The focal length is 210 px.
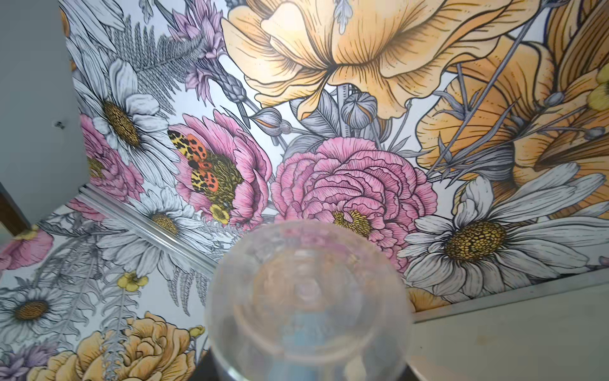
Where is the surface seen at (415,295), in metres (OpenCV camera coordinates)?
(0.293, 0.224, 0.533)

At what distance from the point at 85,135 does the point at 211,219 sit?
36.3 centimetres

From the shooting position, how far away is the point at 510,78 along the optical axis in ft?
0.814

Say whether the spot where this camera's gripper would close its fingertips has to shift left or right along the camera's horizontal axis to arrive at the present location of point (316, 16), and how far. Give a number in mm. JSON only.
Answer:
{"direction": "right", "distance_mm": 21}

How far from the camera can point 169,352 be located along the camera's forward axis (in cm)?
58.6

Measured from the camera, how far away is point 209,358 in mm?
62

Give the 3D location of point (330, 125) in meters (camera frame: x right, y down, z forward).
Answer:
(0.050, -0.110, 0.343)

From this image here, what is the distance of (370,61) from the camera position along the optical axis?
27.7cm

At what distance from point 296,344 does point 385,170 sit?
1.124 feet

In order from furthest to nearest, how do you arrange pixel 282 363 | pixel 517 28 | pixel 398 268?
pixel 398 268, pixel 517 28, pixel 282 363

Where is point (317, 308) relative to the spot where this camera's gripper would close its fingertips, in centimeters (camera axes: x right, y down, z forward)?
(0.6, -1.6, -2.2)

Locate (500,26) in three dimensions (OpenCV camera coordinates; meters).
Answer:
(0.213, -0.170, 0.226)

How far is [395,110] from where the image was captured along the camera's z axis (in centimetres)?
30.3

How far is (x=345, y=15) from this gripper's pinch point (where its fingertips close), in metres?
0.309

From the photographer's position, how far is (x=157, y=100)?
41.2cm

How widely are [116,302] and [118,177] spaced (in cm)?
32.0

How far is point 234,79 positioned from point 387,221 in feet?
1.210

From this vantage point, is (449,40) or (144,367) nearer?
(449,40)

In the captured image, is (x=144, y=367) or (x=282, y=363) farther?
(x=144, y=367)

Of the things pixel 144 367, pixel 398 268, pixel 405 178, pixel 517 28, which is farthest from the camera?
pixel 144 367

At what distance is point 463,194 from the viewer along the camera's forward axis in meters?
0.348

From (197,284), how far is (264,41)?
26.60 inches

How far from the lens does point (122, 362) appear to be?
0.534m

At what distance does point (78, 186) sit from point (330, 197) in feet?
2.476

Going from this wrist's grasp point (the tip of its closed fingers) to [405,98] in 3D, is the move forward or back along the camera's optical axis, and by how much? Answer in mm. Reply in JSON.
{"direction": "forward", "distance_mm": 195}

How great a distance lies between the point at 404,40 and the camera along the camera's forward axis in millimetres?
255

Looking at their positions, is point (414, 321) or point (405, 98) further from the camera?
point (414, 321)
